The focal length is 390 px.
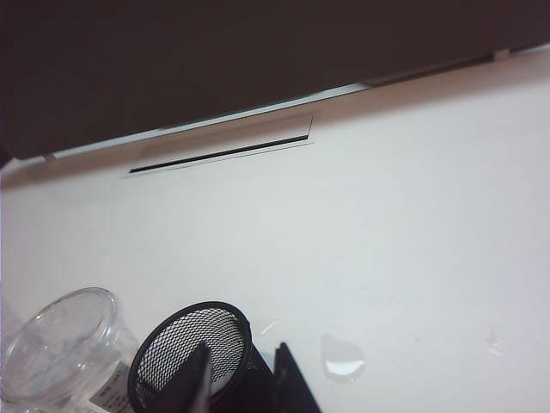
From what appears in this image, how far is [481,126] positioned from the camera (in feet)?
1.784

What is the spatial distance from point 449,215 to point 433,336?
6.04 inches

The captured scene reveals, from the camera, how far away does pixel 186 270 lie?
50.4 centimetres

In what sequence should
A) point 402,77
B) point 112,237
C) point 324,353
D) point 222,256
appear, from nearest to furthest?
point 324,353
point 222,256
point 112,237
point 402,77

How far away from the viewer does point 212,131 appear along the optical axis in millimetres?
824

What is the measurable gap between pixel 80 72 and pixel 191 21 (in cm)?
27.3

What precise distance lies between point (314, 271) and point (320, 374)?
0.119m

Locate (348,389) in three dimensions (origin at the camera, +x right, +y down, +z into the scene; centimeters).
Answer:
(5.6, 15.0, 32.0)

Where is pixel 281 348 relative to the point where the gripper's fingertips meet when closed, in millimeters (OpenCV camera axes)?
(10, 98, 272)

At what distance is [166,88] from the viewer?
0.795 m

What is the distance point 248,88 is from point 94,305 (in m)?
0.567

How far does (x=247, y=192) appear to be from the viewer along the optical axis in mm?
601

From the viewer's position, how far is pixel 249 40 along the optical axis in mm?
705

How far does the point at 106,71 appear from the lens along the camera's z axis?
2.573 ft

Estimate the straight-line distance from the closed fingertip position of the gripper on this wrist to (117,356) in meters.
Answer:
0.237

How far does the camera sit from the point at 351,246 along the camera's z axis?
443 mm

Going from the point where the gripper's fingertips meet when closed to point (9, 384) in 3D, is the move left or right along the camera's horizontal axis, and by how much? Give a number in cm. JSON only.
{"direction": "left", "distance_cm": 18.1}

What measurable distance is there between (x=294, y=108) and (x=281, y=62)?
0.093 meters

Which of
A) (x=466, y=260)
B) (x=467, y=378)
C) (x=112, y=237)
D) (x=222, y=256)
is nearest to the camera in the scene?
(x=467, y=378)

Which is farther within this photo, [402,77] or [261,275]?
[402,77]

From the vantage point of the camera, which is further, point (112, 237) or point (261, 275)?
point (112, 237)

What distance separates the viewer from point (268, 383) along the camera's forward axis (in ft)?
1.090

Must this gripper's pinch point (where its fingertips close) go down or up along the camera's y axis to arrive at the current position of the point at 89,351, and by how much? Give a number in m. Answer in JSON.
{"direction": "down", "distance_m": 0.065}

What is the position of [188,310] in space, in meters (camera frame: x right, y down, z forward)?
(-0.072, 0.082, 0.307)

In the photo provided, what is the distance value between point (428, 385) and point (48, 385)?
273 mm

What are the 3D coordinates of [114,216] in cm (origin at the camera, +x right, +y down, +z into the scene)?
(-28.4, 1.9, 67.4)

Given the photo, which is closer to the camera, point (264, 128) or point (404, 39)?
point (404, 39)
